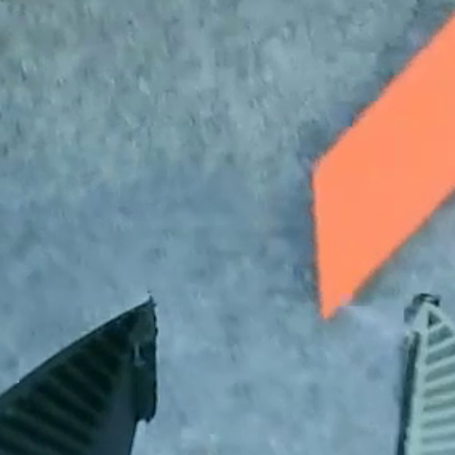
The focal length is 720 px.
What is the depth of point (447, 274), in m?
0.167
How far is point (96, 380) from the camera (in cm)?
10.7
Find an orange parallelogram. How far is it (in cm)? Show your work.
Position in the image: (399, 159)
Endpoints: (355, 120), (443, 201)
Size in the image = √((443 - 355)² + (201 - 120)²) = 120 px
True size ≈ 2.6 cm
Depth = focal length · true size / size in the image = 720 · 2.6 / 120 = 15.6 cm
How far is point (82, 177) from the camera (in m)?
0.181
